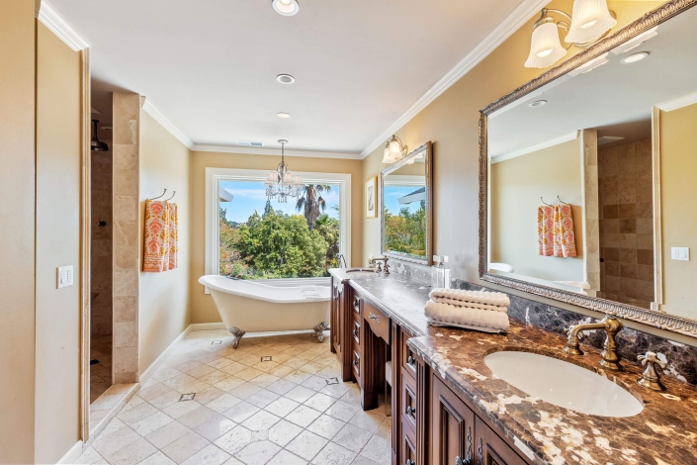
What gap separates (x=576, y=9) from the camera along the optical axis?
3.49ft

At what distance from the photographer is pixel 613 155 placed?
1.07m

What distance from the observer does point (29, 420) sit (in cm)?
130

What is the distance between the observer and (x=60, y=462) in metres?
1.66

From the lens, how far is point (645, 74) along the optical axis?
993mm

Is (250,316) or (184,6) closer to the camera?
(184,6)

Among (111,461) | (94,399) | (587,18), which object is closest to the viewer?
(587,18)

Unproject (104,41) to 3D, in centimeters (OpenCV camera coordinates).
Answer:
(-148, -116, 178)

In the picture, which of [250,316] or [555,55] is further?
[250,316]

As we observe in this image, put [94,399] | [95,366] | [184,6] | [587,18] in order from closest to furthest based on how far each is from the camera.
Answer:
1. [587,18]
2. [184,6]
3. [94,399]
4. [95,366]

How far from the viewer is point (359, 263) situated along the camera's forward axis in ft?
14.7

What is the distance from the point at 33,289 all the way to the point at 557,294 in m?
2.32

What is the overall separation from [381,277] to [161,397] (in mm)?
2094

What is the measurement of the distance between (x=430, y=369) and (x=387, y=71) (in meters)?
1.91

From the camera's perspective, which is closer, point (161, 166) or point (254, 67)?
point (254, 67)

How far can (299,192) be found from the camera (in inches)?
167

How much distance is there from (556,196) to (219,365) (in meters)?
3.13

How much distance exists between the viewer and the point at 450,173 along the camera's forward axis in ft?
7.04

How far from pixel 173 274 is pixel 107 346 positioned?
45.4 inches

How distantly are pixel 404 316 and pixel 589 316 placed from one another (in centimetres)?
75

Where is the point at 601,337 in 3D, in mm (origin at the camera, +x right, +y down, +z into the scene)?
(930, 387, 1084)

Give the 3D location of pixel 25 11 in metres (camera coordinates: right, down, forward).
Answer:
(-1.31, -0.89, 1.19)

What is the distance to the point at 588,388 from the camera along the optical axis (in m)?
0.93
